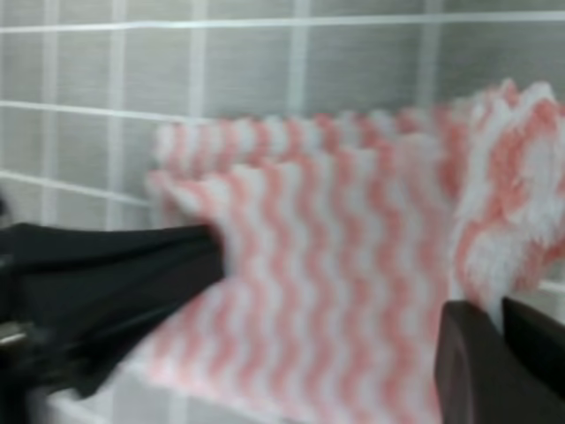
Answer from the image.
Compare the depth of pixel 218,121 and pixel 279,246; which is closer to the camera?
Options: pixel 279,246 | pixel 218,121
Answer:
pixel 279,246
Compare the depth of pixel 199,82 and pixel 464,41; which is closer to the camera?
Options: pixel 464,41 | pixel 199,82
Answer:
pixel 464,41
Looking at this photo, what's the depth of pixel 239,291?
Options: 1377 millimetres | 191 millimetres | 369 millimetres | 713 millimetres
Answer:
191 millimetres
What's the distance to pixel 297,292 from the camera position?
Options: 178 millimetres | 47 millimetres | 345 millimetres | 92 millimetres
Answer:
178 millimetres
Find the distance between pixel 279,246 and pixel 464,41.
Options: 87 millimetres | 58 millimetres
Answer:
87 millimetres
